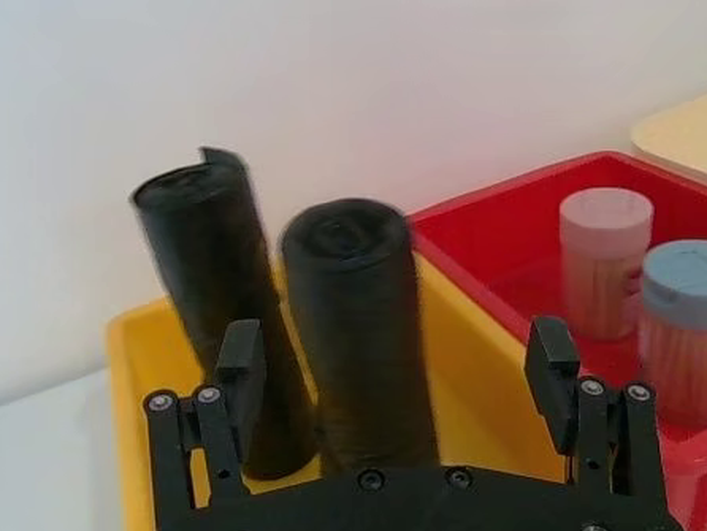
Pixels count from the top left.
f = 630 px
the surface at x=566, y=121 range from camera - 53 centimeters
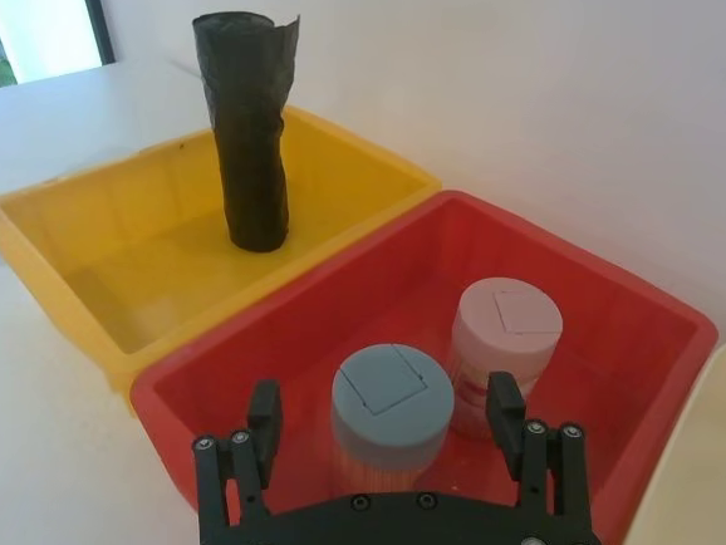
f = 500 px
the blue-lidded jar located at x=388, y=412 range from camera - 19 centimeters
